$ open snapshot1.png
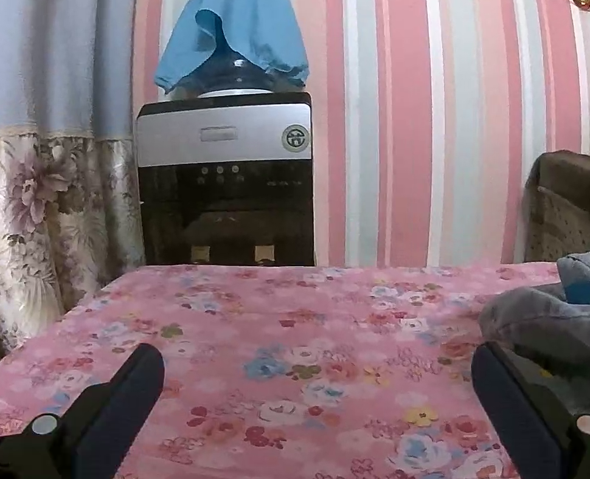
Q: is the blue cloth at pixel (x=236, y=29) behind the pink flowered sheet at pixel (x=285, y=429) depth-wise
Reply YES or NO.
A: YES.
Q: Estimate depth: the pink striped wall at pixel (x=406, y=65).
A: Approximately 35.5 inches.
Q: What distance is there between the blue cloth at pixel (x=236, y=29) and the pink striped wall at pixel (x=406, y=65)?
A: Approximately 18.7 inches.
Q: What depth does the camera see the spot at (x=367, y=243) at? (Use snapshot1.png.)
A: Approximately 40.7 inches.
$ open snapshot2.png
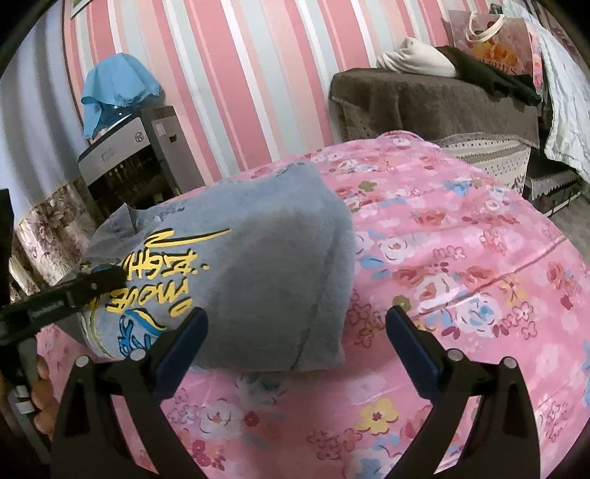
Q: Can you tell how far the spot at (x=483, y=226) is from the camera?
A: Approximately 6.8 inches.
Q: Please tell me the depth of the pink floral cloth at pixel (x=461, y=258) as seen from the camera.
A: Approximately 6.1 inches.
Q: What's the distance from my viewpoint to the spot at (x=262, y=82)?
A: Approximately 29.0 inches.
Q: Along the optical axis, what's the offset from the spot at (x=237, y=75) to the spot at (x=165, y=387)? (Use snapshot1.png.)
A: Approximately -19.0 inches.
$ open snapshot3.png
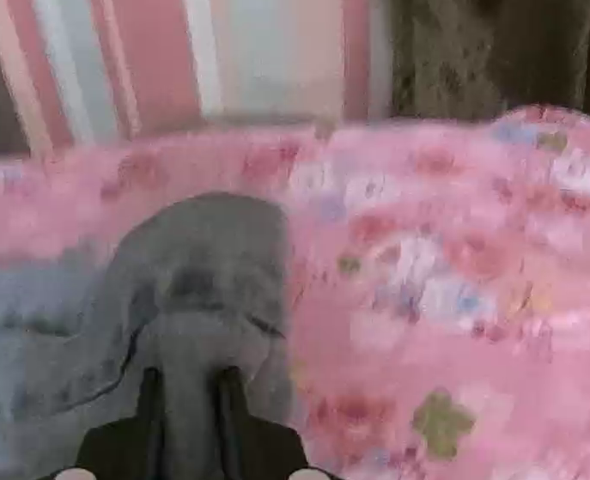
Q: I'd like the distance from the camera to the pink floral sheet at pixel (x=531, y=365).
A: Approximately 8.9 inches.
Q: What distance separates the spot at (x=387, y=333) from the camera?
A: Approximately 9.7 inches.
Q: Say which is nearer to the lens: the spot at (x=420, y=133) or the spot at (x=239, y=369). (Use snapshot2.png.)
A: The spot at (x=239, y=369).
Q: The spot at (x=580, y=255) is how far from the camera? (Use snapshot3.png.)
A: Approximately 11.1 inches.
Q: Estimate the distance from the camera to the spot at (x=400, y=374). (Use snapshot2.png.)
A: Approximately 4.4 inches.
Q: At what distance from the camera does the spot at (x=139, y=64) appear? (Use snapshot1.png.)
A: Approximately 37.3 inches.
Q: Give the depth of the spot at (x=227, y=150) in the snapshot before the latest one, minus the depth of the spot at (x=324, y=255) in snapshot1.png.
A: -6.2 inches.
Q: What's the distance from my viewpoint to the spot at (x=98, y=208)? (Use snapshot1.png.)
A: Approximately 28.6 inches.
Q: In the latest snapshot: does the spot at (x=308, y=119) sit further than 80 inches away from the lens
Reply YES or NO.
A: NO.
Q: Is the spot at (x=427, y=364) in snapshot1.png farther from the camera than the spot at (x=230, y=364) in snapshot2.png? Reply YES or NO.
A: YES.
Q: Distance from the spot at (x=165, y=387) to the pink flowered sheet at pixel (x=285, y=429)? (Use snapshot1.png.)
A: Approximately 4.4 inches.
